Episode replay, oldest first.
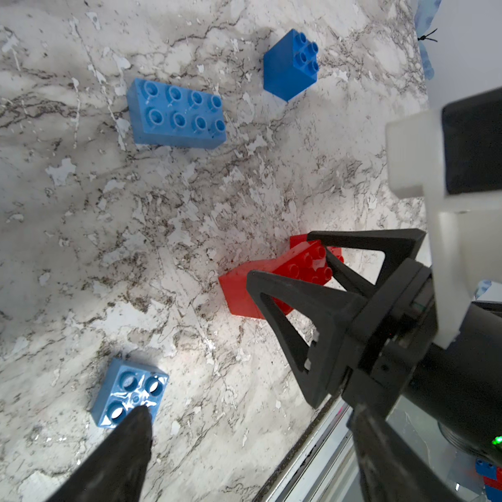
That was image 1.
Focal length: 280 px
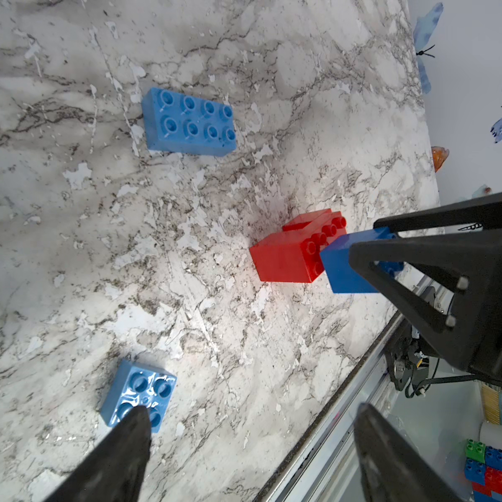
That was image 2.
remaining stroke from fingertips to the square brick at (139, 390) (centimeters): 5
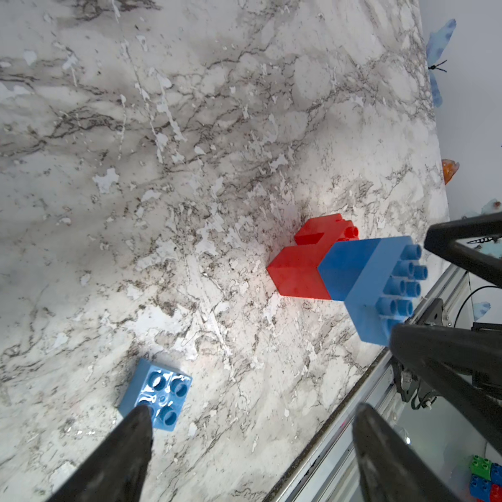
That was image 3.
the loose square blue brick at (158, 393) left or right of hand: left
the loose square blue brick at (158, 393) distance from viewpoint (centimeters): 17
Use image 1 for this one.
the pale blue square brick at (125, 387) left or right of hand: left
